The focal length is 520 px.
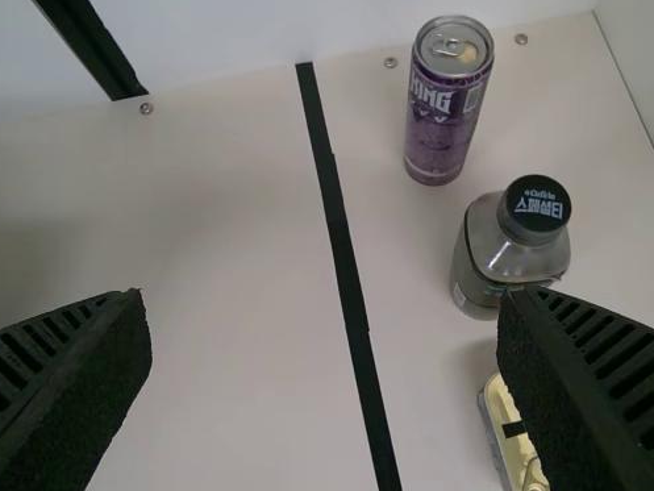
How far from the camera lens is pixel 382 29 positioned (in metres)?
0.526

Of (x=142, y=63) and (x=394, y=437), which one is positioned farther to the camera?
(x=142, y=63)

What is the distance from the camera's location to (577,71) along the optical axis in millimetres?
518

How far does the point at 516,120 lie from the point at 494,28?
0.381 ft

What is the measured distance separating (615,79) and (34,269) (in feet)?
1.950

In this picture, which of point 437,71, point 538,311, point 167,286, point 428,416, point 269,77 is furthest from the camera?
point 269,77

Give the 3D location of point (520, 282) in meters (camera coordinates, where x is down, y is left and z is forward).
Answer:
(0.024, -0.124, 0.324)

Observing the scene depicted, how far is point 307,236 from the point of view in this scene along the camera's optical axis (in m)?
0.479

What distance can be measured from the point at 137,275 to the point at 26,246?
0.116m

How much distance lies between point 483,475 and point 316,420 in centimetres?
13.9

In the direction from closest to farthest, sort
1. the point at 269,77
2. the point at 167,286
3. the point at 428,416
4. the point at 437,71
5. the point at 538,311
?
the point at 538,311 < the point at 437,71 < the point at 428,416 < the point at 167,286 < the point at 269,77

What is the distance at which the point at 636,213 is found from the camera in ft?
1.494

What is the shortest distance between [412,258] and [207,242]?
18.9 centimetres

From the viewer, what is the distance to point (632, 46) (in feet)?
1.599

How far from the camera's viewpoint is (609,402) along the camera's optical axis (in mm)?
73

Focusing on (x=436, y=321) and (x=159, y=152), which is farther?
(x=159, y=152)

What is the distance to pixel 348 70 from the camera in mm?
543

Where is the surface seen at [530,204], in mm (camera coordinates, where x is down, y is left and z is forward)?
(-23, -117, 291)

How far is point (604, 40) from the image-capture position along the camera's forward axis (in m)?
0.529

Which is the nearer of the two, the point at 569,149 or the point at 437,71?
the point at 437,71

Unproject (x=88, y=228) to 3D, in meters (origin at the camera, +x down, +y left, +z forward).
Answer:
(-0.016, 0.225, 0.505)

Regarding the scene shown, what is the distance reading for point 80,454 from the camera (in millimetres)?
86

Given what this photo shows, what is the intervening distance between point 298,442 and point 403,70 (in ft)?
1.234
